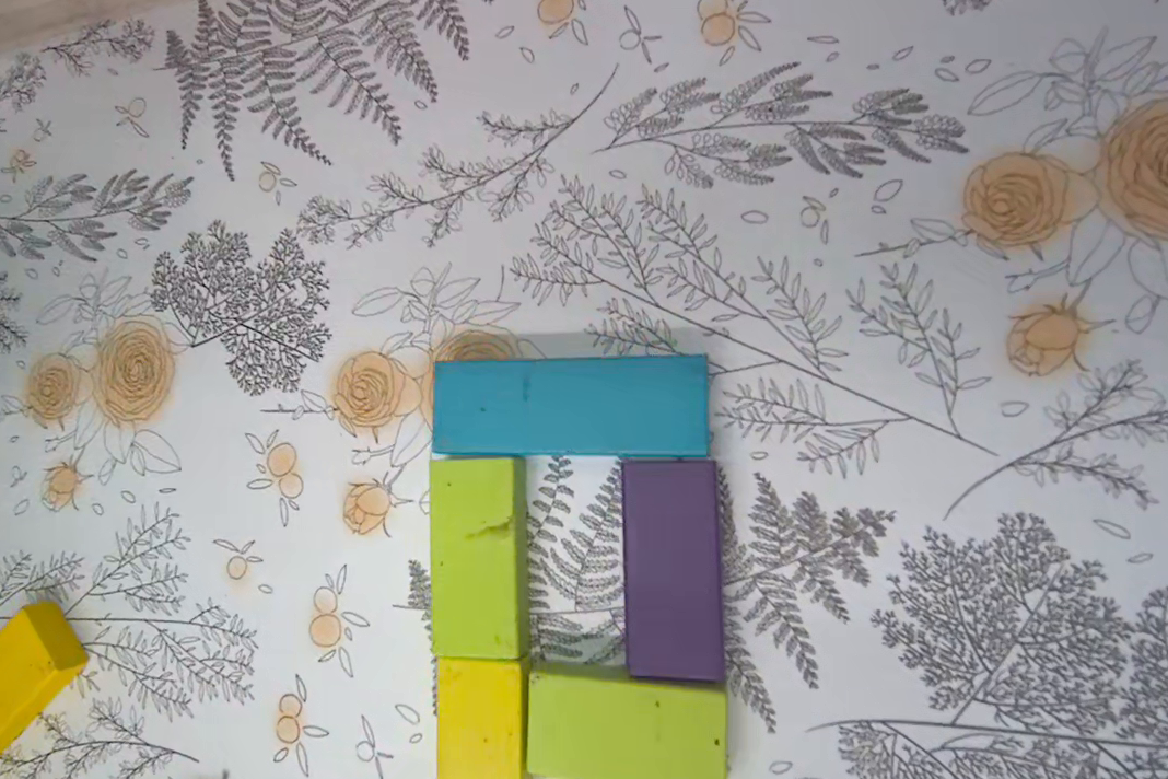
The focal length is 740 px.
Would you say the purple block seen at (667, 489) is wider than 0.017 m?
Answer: yep
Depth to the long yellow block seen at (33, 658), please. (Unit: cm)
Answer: 28.3
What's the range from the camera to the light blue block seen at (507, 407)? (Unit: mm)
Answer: 239
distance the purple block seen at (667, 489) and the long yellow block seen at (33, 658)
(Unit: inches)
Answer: 9.8
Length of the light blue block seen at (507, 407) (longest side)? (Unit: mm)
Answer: 88
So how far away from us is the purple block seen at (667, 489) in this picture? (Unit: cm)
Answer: 22.3
